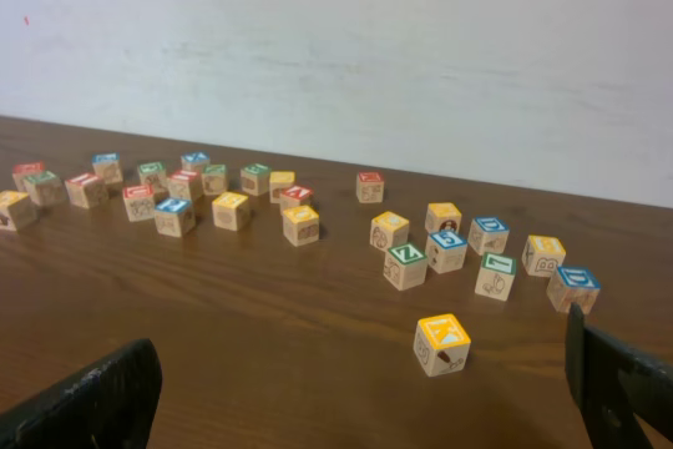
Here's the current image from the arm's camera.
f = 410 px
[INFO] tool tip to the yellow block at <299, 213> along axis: 32.9 cm.
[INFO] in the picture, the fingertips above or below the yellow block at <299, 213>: Below.
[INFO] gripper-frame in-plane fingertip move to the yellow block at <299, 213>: 6.2 cm left; 10.1 cm down.
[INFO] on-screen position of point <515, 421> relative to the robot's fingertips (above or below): Below.
